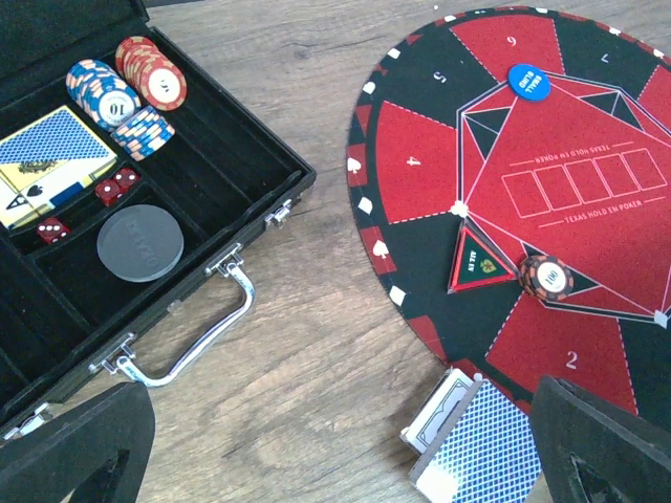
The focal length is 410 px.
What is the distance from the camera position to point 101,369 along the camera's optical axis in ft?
0.91

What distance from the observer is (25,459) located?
5.9 centimetres

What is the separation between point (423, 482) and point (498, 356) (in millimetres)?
123

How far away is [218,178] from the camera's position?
33.8 cm

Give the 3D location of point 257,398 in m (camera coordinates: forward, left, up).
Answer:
(0.295, 0.059, -0.104)

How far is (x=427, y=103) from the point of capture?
41.5 centimetres

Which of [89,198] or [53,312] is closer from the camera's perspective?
[53,312]

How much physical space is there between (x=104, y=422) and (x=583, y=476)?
9.3cm

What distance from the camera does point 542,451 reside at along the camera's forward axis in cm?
9.1

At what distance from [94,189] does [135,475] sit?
285mm

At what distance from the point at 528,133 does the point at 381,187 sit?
0.18m

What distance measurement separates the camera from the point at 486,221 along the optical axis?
14.79 inches

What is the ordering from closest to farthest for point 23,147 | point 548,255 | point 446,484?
point 446,484
point 23,147
point 548,255

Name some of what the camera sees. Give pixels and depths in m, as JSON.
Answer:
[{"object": "black poker chips", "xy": [545, 277], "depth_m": 0.349}, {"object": "black hinged case", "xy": [225, 146], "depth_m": 0.354}, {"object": "blue marker disc", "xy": [531, 80], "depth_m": 0.445}]

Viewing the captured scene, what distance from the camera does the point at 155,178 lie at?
0.33 meters

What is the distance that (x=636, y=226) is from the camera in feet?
1.31

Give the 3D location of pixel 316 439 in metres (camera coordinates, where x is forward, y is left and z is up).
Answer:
(0.292, 0.017, -0.132)
